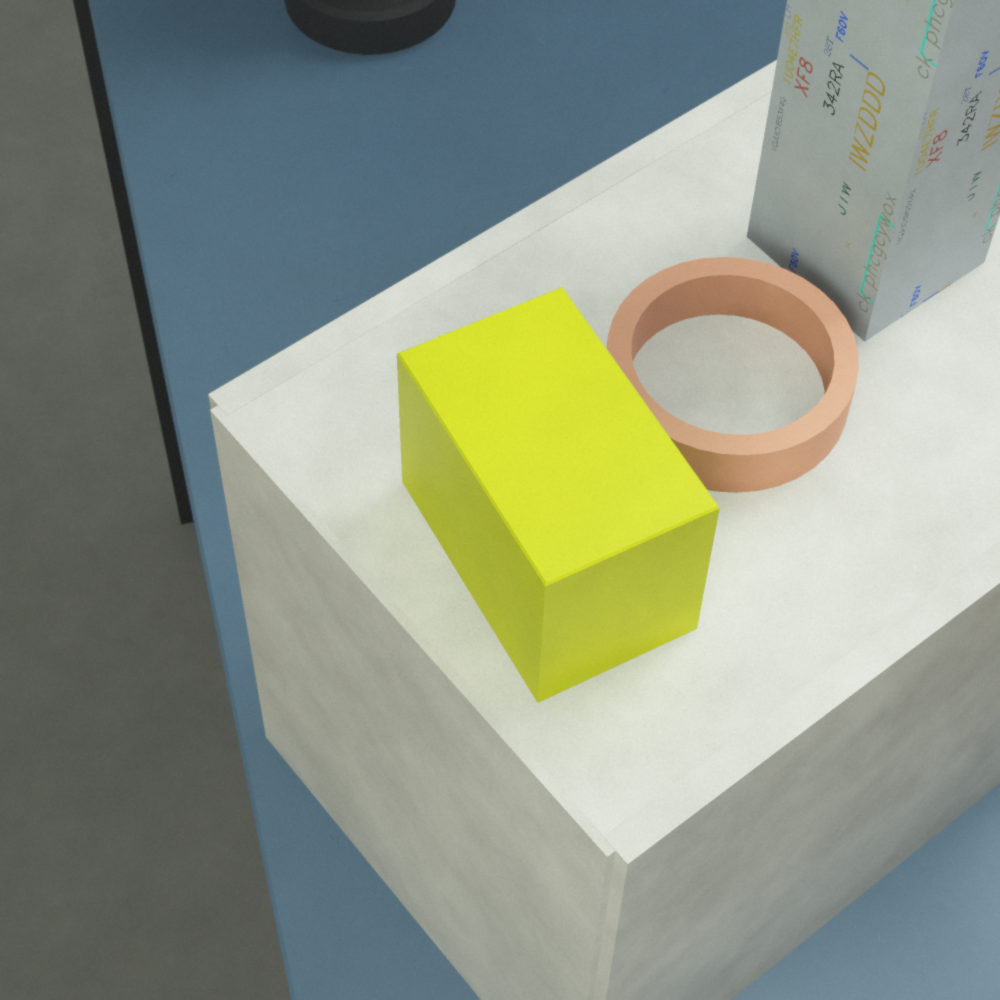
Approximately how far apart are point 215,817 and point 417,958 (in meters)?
0.868

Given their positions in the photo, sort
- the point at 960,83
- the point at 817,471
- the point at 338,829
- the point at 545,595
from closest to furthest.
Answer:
the point at 545,595 < the point at 960,83 < the point at 817,471 < the point at 338,829

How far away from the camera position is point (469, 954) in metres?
0.890

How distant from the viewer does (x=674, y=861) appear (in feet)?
2.305

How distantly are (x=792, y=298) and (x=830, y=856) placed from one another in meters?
0.240

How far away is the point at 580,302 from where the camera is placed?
31.62 inches

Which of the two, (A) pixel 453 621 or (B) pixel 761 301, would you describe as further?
(B) pixel 761 301

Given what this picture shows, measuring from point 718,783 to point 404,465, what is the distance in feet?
0.533

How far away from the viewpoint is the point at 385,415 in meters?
0.770

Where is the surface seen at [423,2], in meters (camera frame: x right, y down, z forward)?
(-0.047, -0.303, 1.236)

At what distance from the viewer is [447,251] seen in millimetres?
1167

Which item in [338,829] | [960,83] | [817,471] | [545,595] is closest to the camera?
[545,595]

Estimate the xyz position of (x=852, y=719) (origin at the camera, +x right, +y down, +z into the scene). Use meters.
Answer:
(0.126, 0.079, 0.728)

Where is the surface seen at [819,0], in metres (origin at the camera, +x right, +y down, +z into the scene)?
(0.111, -0.173, 0.705)

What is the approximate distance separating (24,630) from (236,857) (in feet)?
1.010

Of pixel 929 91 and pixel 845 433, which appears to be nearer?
pixel 929 91

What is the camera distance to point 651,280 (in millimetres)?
779

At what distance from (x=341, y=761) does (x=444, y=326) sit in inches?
8.39

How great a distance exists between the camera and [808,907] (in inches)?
35.15

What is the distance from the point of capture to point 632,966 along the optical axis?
763 millimetres

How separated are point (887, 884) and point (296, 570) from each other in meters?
0.342

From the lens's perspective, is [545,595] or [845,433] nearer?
[545,595]

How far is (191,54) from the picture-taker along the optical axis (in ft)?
4.116
